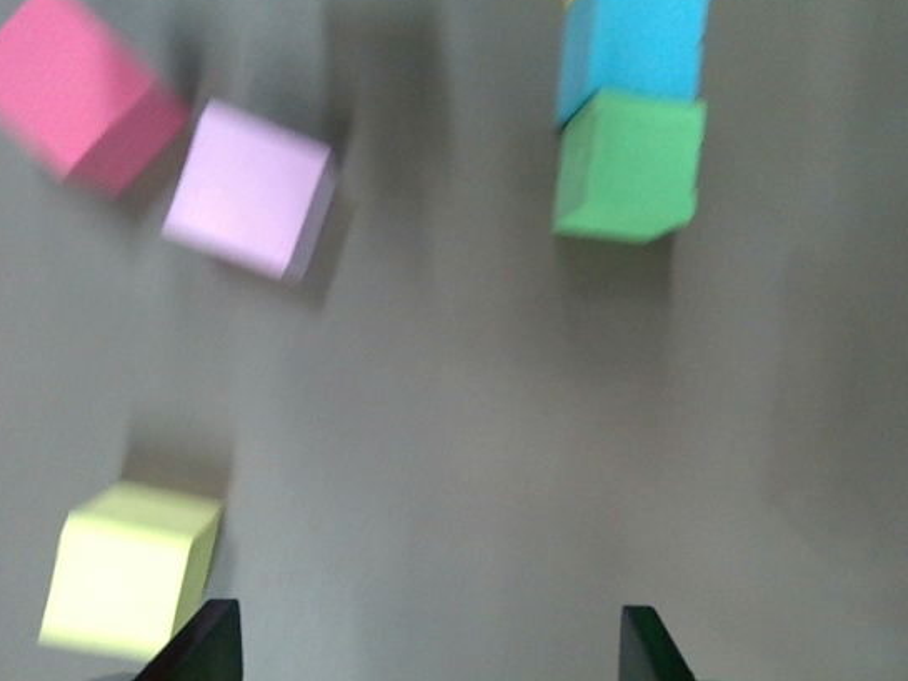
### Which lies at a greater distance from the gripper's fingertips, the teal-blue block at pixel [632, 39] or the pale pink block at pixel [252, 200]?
teal-blue block

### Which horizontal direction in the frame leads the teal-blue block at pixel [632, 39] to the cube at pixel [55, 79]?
left

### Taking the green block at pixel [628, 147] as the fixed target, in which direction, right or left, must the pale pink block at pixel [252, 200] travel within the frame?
right

